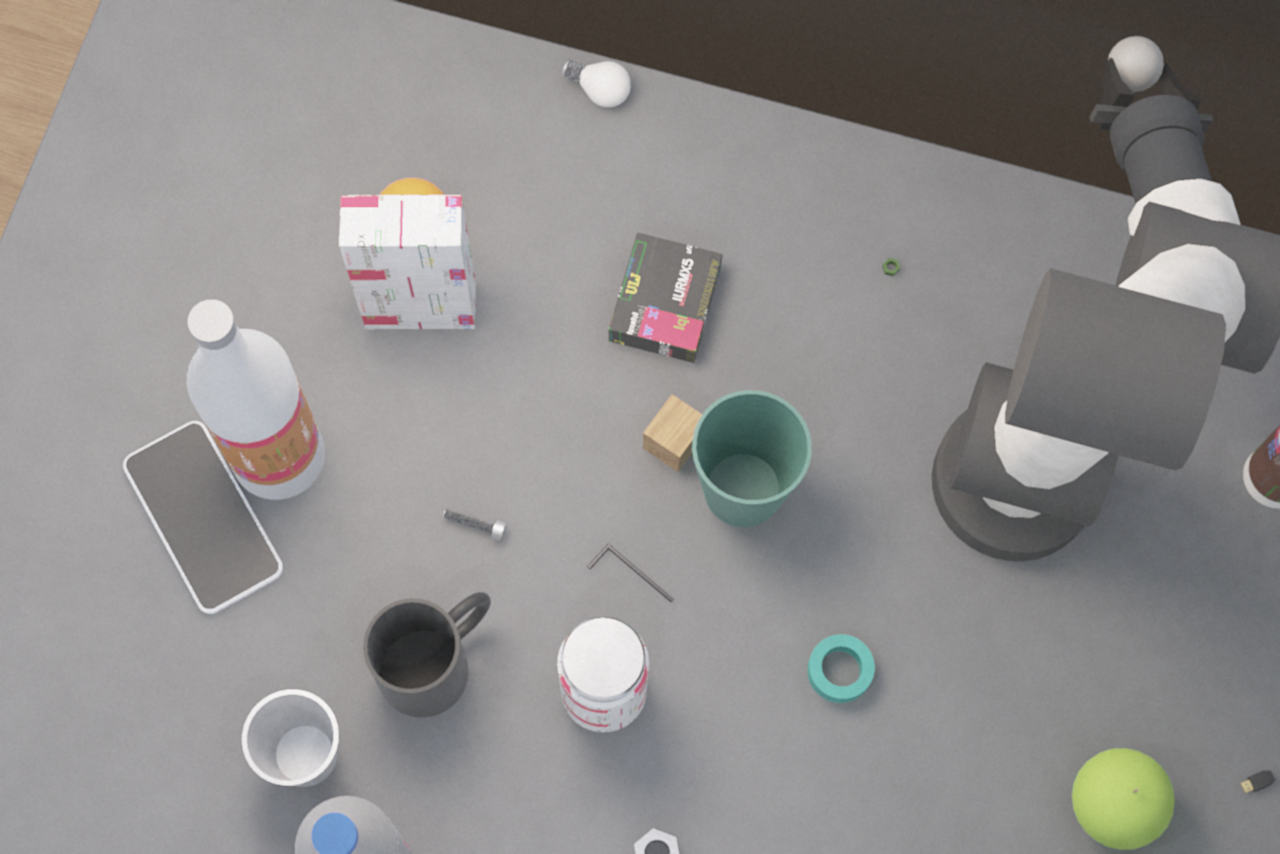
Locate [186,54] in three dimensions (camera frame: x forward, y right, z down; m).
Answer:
(1.811, -0.392, -0.322)

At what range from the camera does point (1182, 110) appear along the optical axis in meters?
1.578

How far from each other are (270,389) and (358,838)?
12.78 inches

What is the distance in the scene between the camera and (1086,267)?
1.759 meters

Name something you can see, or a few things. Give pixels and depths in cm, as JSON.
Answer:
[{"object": "cup", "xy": [291, 739], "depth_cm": 162.2}]

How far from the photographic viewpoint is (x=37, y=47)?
2.733 metres

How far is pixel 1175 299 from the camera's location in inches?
52.84

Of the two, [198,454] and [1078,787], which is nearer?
[1078,787]

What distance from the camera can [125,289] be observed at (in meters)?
1.742

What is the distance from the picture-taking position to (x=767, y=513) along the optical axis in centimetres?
163.6

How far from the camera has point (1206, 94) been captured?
1.831 metres

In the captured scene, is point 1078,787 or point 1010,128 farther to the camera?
point 1010,128

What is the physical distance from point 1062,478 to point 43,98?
1680 millimetres

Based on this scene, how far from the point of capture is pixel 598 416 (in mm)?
1712

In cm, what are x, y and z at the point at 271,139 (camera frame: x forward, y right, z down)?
(178.6, -31.4, -24.5)

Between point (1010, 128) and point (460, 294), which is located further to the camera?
point (1010, 128)

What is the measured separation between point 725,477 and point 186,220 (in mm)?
503

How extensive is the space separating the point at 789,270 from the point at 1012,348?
0.196 m
